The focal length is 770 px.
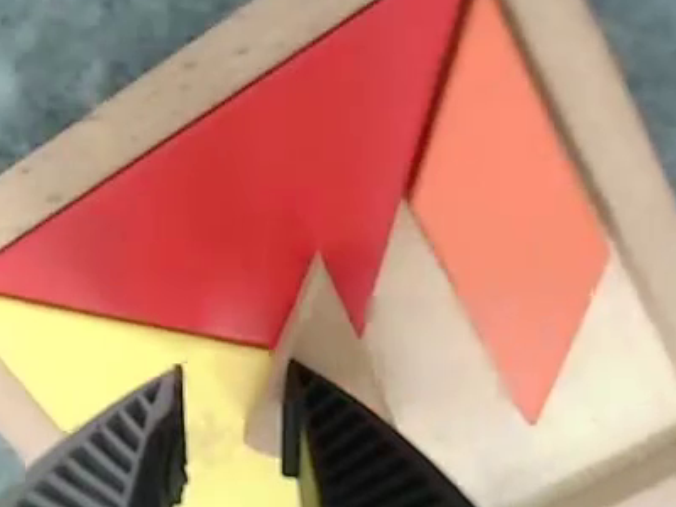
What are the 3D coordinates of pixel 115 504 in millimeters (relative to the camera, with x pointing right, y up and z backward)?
(-27, -30, -89)

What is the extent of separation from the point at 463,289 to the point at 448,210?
13 mm

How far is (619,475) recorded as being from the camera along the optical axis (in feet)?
0.467

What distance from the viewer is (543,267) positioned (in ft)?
0.396

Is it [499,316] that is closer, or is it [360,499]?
[360,499]

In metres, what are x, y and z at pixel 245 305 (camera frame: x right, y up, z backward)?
(-0.014, -0.008, -0.117)

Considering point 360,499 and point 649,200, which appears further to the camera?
point 649,200

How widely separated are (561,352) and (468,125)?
1.64 inches

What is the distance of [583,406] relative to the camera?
0.137 meters

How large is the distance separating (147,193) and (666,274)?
79mm

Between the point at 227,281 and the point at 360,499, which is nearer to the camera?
the point at 360,499

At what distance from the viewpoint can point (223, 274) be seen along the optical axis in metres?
0.115

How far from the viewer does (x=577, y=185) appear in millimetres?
118

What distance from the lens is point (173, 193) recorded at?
0.359 ft

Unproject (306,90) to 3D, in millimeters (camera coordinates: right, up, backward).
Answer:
(-4, 22, -106)

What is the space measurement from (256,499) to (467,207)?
6.1 centimetres

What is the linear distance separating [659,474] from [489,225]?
5.7 cm

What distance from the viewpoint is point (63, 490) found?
9.0cm

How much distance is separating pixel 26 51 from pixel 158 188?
2.8 centimetres

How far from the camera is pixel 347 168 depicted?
0.363ft

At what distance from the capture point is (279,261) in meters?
0.115
